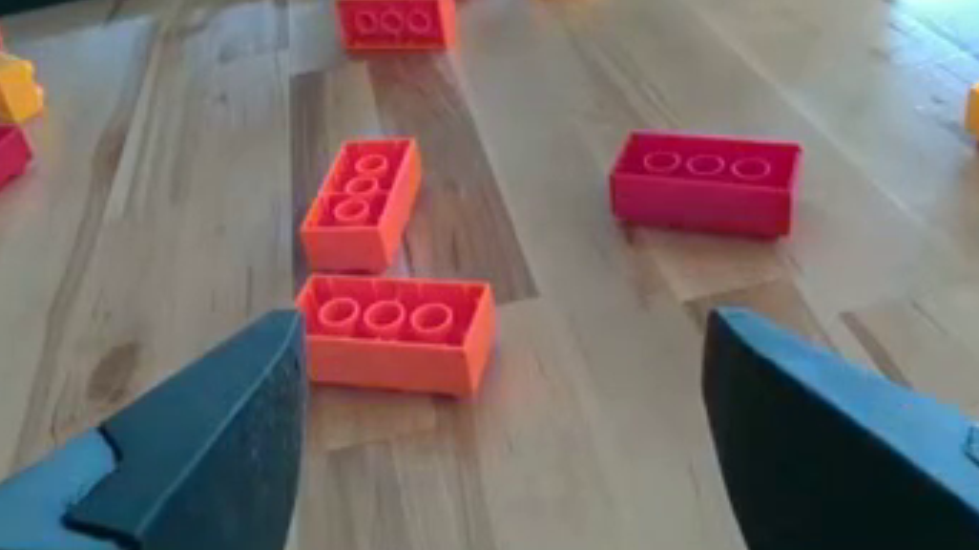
**Question:** My fingers vs the red block at (x=711, y=184): how far apart, left to right (m)?
**Answer:** right by 0.090 m

**Question:** The red block at (x=711, y=184) — depth (m)?
**Answer:** about 0.330 m

